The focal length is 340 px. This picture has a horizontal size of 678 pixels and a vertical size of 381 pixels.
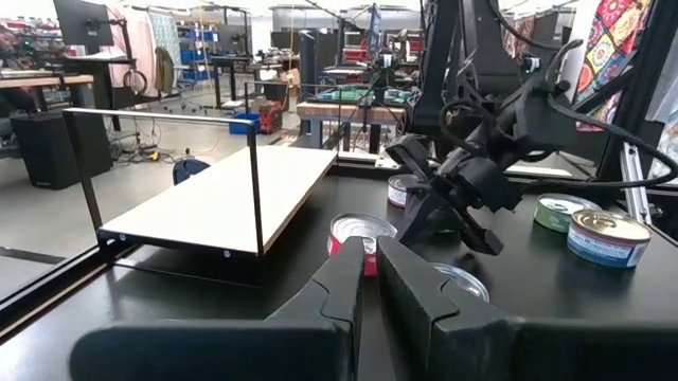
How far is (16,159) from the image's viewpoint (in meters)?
3.374

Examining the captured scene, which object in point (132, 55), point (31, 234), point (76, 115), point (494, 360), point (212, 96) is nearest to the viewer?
point (494, 360)

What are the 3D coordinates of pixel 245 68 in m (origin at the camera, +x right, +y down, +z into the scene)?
(-1.119, -1.464, 3.987)

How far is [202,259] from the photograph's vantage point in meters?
0.415

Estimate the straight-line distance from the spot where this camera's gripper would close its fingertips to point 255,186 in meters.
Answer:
0.237

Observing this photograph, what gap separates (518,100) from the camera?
0.351 metres

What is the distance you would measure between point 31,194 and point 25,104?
989 mm

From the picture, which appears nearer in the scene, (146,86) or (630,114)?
(630,114)

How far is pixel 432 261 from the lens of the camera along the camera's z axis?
42.1 centimetres

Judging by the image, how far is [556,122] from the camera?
0.339 meters

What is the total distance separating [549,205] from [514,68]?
21.8 centimetres

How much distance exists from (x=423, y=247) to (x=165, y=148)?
11.652ft

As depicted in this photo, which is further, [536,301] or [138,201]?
[138,201]

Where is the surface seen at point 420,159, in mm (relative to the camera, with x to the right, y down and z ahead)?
(89, -39, 388)

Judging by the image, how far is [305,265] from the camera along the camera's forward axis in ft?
1.344

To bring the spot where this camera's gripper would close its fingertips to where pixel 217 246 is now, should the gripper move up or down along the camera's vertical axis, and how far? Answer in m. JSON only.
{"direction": "down", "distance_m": 0.036}

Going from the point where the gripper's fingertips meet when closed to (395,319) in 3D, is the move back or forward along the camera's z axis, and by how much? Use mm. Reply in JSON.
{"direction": "back", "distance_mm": 29}

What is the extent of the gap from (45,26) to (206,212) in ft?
14.085

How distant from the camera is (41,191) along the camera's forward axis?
8.848 ft

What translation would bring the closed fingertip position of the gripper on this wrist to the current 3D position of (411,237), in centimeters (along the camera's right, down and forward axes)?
(7.1, 3.2, 28.7)

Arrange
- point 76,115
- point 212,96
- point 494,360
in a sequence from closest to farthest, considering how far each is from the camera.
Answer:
point 494,360 → point 76,115 → point 212,96

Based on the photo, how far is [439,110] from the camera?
2.056 ft

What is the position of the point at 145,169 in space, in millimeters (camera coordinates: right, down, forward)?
(-1841, -225, 3211)

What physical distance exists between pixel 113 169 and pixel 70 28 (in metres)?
1.344

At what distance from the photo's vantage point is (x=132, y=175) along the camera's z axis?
10.098 feet

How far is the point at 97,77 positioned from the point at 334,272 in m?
4.175

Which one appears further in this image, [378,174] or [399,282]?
[378,174]
